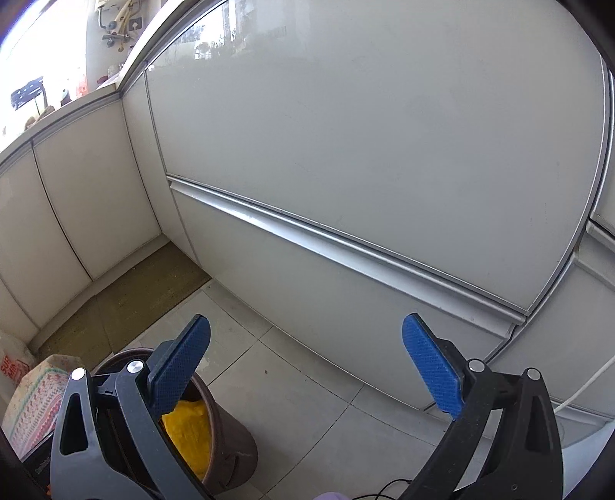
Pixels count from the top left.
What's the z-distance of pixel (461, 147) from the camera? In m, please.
~0.130 m
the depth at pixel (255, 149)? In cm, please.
~26.7 cm
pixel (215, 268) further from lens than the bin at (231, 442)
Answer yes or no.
Yes
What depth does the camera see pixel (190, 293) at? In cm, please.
~76.1 cm
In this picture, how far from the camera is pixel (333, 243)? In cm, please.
~27.0 cm
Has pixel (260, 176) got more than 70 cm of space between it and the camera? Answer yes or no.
No
